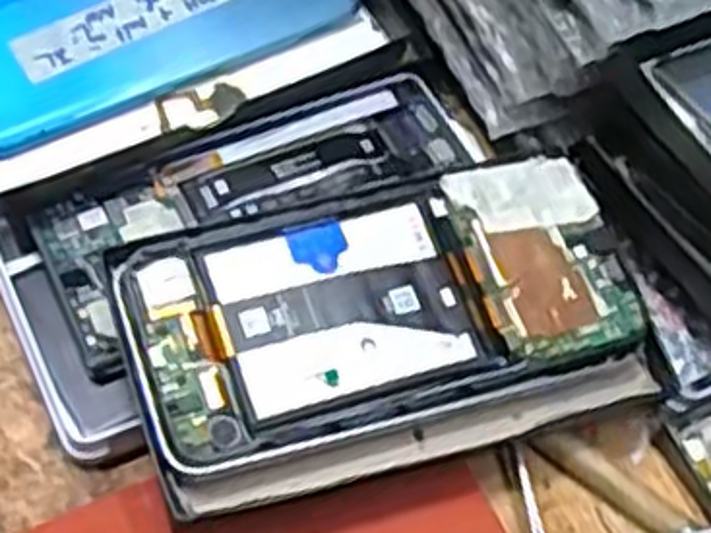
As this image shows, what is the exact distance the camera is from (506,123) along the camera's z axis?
0.449 meters

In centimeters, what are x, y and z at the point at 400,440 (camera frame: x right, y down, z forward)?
(1.4, 5.6, 39.7)

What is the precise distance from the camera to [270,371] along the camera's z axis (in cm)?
37.8

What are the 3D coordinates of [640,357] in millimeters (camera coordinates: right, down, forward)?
(94, 30, 418)

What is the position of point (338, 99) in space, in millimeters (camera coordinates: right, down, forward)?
(-7, -63, 459)

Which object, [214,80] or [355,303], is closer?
[355,303]

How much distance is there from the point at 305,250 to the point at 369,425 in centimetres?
6.0

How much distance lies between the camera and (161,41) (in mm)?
450

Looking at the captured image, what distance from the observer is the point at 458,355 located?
0.392 meters

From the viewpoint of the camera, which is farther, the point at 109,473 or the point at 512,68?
the point at 512,68

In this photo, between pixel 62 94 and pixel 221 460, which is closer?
pixel 221 460

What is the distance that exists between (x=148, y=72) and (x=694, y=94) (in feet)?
0.626

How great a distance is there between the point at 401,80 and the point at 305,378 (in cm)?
14.8

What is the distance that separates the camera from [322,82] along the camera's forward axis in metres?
0.452

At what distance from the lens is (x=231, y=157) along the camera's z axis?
44.6 centimetres

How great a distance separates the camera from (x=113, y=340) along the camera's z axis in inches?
15.58

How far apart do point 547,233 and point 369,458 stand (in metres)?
0.097

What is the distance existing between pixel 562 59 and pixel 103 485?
0.686 ft

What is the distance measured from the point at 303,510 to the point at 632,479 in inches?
4.28

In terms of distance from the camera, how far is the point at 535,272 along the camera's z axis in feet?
1.340

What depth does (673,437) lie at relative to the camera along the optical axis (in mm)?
423
